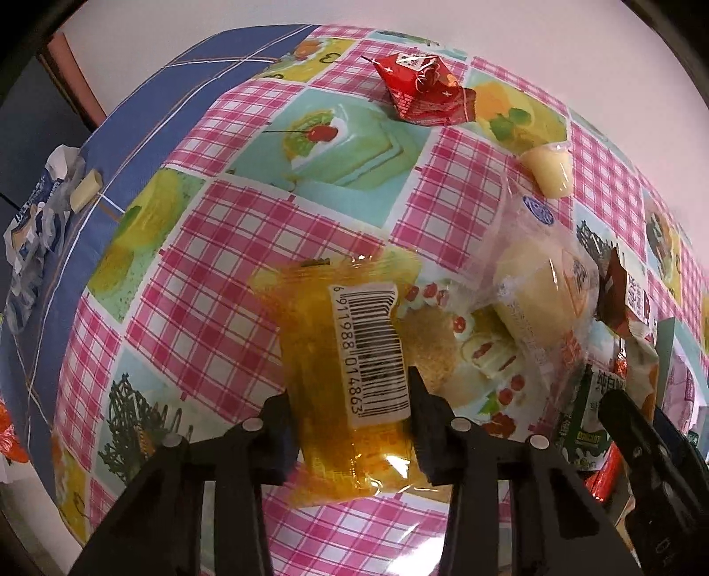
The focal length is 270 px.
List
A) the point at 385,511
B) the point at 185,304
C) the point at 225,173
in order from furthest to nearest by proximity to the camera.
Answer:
the point at 225,173 → the point at 185,304 → the point at 385,511

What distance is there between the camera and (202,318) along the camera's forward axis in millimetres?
131

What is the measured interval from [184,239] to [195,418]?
107mm

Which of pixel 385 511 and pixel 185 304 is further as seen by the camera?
pixel 185 304

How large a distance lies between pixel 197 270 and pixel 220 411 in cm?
8.0

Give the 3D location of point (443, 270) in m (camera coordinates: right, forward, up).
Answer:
(0.049, 0.140, 0.018)

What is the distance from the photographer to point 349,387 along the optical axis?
3.35 inches

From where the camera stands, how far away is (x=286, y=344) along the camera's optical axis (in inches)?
3.65

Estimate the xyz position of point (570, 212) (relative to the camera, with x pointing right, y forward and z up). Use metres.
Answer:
(0.171, 0.154, 0.072)

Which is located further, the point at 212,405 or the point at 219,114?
the point at 219,114

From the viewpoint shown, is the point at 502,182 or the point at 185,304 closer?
the point at 185,304

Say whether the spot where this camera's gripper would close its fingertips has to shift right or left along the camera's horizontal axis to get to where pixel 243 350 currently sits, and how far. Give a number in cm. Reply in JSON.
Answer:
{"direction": "left", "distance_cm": 5.5}

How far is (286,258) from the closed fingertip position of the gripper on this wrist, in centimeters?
6.9

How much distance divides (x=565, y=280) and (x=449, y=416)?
0.075 m

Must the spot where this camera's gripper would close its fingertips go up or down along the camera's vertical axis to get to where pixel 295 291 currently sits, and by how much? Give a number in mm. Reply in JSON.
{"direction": "up", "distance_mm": 39}

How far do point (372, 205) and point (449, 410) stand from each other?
4.54 inches

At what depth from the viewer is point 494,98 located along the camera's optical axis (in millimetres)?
177

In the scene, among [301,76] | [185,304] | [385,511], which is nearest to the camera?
[385,511]

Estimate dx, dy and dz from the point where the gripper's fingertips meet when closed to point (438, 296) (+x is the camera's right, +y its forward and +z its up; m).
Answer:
(0.044, 0.006, 0.039)

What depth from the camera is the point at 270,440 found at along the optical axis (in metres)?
0.074

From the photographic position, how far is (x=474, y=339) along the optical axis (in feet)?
0.432

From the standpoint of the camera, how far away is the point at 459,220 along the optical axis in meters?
0.148

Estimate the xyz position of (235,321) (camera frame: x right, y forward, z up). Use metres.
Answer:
(-0.061, 0.132, -0.009)

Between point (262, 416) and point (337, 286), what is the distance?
0.053 metres

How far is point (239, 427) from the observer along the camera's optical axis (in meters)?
0.075

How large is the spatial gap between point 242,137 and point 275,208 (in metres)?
0.081

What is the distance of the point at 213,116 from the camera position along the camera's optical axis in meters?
0.171
